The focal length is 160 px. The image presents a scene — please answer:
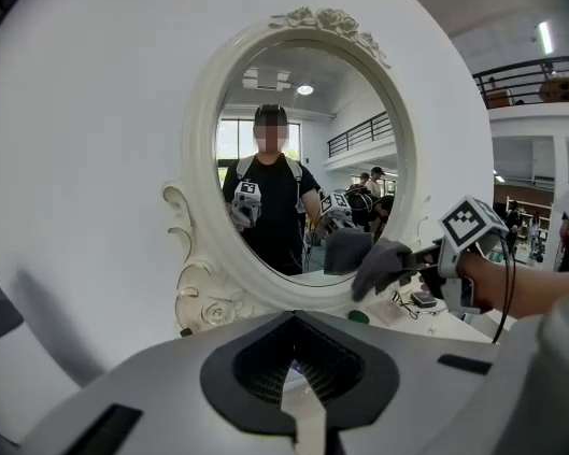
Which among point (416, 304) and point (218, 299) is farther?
point (416, 304)

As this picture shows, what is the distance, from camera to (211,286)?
10.14 inches

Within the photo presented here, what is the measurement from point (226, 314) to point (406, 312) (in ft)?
1.535

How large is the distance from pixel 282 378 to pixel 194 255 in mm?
227

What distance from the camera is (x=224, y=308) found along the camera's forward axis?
0.862ft

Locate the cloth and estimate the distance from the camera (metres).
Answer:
(381, 264), 0.279 metres

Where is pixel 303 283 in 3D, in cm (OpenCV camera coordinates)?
(4.0, 11.7, 32.5)

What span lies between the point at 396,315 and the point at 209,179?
1.769 ft

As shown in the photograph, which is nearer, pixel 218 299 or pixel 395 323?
pixel 218 299

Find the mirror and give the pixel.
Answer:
(303, 166)

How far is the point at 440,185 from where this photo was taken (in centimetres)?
37.4

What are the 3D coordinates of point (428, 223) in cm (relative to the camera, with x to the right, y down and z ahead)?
(42.5, -1.7, 38.0)

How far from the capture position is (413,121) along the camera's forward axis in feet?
0.999

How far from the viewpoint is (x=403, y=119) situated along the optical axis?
0.317 m

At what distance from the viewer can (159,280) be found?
0.791ft

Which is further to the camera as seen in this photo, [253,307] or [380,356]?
[253,307]

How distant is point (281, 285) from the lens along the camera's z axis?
0.950 ft

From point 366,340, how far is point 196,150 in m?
0.282

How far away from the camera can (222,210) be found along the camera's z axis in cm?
24.1
